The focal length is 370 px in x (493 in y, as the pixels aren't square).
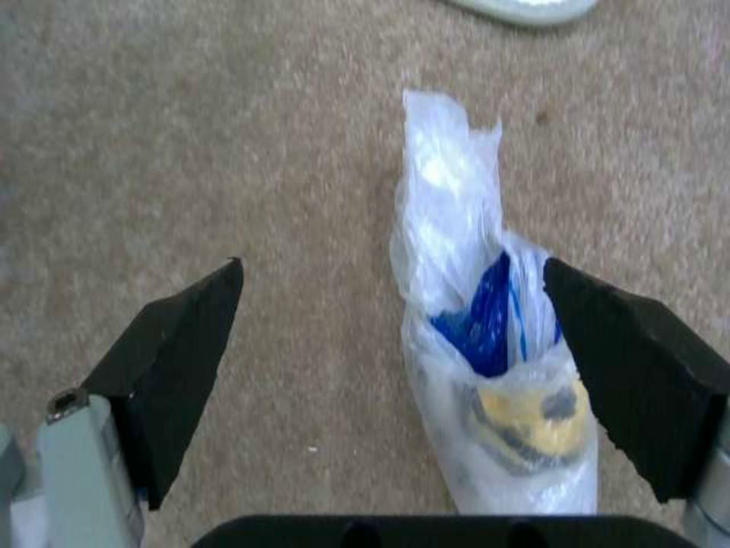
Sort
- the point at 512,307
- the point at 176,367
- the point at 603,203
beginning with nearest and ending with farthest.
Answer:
the point at 176,367 → the point at 512,307 → the point at 603,203

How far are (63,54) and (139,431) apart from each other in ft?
0.976

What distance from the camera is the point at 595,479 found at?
13.8 cm

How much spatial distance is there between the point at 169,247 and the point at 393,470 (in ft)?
0.537

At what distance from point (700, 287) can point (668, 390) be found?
0.183 meters

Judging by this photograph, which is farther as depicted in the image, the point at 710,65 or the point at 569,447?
the point at 710,65

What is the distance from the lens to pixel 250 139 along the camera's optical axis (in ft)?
0.798

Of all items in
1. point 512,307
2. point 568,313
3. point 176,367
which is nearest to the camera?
point 176,367

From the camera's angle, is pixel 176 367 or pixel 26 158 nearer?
pixel 176 367

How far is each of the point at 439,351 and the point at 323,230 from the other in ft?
0.329

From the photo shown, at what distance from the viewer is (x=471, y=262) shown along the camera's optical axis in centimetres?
16.5

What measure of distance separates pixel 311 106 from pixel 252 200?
0.063 m

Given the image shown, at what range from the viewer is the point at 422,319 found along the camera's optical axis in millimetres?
164

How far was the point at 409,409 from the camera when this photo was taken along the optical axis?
0.199 meters

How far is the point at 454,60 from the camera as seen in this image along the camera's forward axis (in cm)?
25.4

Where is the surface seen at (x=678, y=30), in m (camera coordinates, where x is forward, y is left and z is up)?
(0.258, -0.220, 0.127)

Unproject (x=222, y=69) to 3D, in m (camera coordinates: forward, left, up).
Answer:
(0.259, 0.100, 0.107)

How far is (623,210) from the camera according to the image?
22.3 centimetres

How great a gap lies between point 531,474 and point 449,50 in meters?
0.210

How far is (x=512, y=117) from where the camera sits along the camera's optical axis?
241 millimetres

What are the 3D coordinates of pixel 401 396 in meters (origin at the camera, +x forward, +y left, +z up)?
(0.200, -0.020, -0.050)

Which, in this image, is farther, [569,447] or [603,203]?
[603,203]

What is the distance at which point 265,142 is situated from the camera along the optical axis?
0.795 feet
